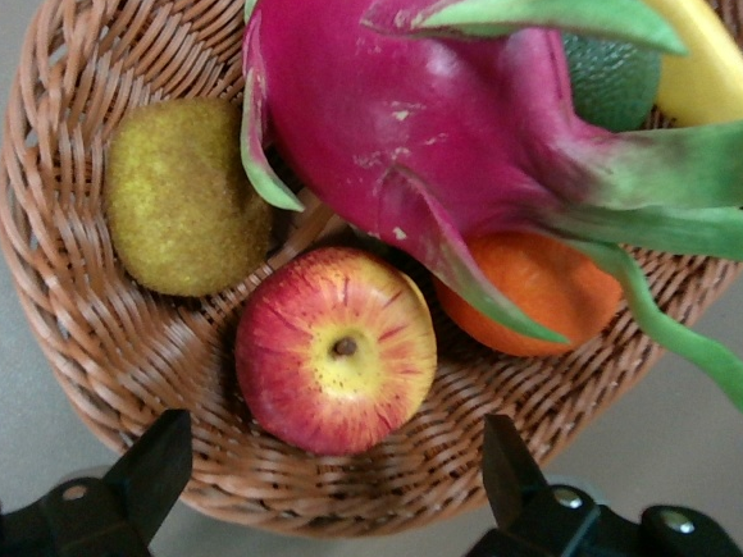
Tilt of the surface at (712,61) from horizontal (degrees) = 17
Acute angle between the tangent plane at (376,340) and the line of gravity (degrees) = 77
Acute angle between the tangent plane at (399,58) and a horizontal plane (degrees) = 24
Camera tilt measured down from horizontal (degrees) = 75
